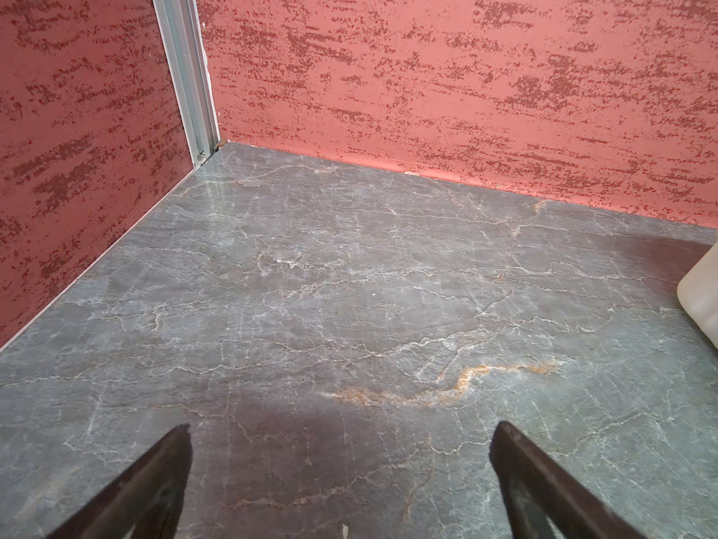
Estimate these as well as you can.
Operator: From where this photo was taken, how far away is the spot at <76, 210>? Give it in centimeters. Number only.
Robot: 27.8
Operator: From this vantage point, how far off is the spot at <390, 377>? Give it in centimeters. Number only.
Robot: 21.1
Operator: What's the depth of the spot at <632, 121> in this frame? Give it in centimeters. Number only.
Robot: 37.1
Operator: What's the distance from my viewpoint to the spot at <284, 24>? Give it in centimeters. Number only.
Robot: 34.9
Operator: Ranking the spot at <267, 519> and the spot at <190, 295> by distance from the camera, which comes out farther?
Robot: spot at <190, 295>
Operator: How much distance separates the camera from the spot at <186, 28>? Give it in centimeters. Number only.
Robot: 34.5
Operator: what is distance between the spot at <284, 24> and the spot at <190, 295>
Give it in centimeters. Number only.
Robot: 31.4
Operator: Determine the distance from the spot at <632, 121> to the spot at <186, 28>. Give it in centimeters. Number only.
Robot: 53.4
